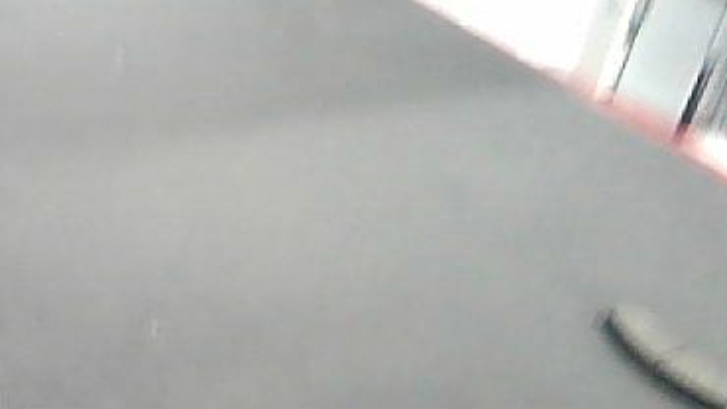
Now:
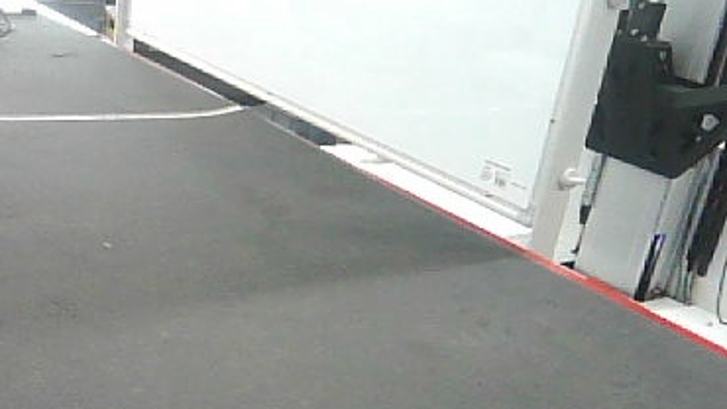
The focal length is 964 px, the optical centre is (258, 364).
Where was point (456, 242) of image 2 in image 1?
[494, 67]
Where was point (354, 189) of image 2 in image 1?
[386, 4]
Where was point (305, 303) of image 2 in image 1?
[328, 133]
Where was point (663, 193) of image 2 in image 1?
[720, 12]
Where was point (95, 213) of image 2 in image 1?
[104, 25]
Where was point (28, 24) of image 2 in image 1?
out of view
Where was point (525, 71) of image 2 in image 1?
out of view
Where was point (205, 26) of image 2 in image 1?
out of view
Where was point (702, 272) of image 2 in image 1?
out of view
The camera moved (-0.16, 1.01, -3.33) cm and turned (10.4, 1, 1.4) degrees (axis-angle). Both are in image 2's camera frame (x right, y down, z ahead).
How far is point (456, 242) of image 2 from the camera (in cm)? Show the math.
In image 1: (494, 67)
Lens distortion: small
With the camera's turn undone = (494, 67) rotated by (-10.4, -1, -1.4) degrees = (463, 246)
Disparity in x = 463 - 456 = 7 px, too small to triangulate
Depth ~ 112.6 cm
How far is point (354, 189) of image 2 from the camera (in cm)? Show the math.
In image 1: (386, 4)
Lens distortion: small
With the camera's turn undone = (386, 4) rotated by (-10.4, -1, -1.4) degrees = (357, 191)
Disparity in x = 357 - 354 = 3 px, too small to triangulate
Depth ~ 126.9 cm
